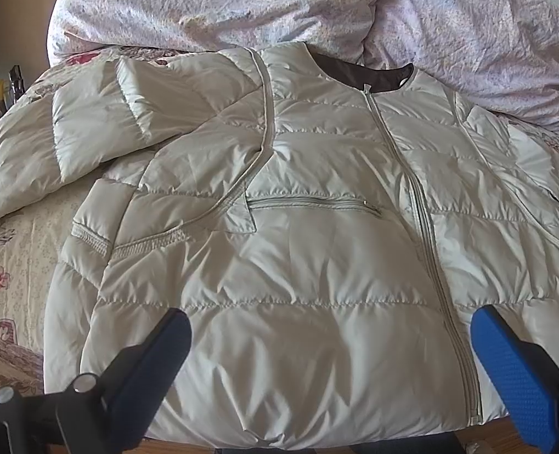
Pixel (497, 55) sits 493 millimeters from the camera.
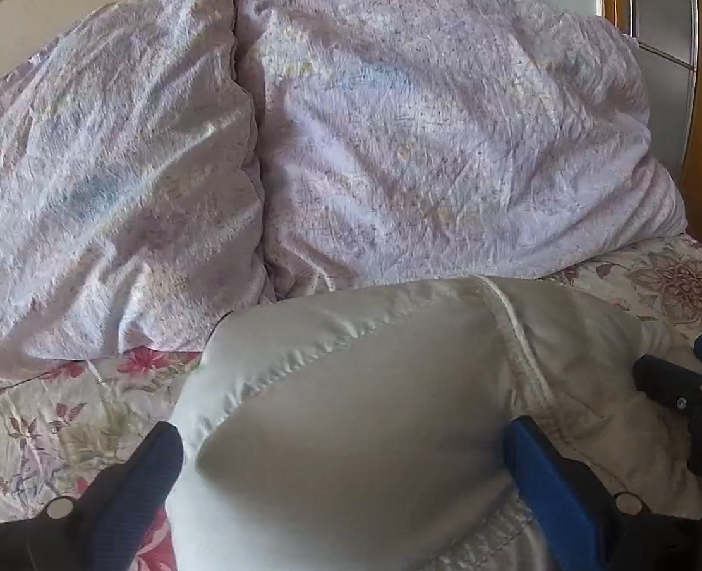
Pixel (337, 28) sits 304 millimeters from the camera.
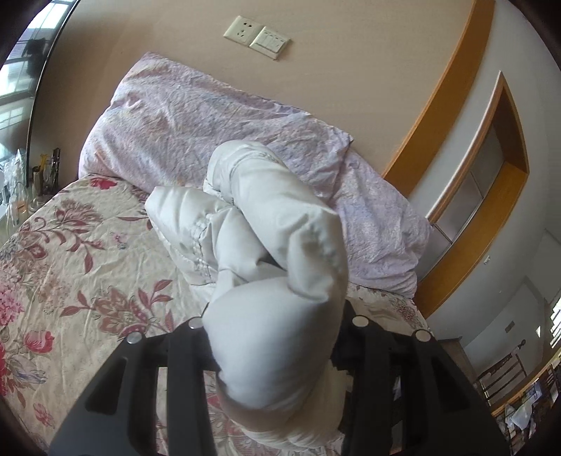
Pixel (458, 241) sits 1361 millimeters from the camera.
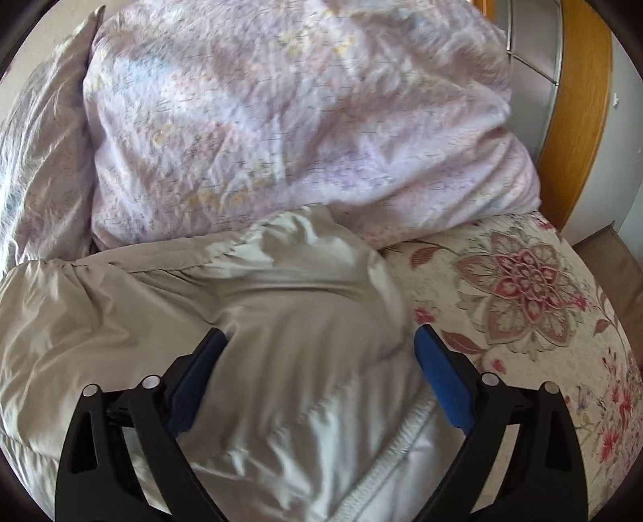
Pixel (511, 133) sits 218 millimeters from the camera.
